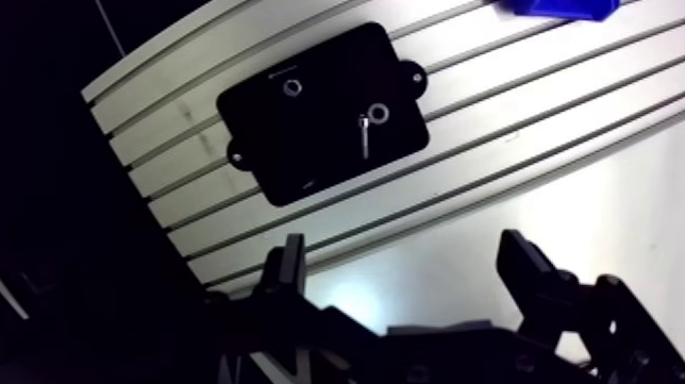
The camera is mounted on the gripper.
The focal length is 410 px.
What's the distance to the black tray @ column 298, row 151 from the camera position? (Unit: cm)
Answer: 45.5 cm
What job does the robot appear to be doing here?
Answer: It seems to be getting ready to pick up or sort small metal hardware.
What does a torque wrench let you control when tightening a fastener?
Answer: How much turning force is applied
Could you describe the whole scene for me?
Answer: A black tray with rounded corners and a tab on each side sits on a pale metal surface with long parallel slots, with a few small metal pieces in it. The dark fingers of a gripper reach in from the bottom, and part of a bright blue object shows at the top. The left side is very dark, while a smooth pale surface reflects light at the lower right.
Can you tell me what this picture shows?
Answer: A dark gripper is held over a pale slotted surface where a black tray holds a few small metal parts.
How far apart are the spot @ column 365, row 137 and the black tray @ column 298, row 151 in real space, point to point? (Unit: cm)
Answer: 7.6 cm
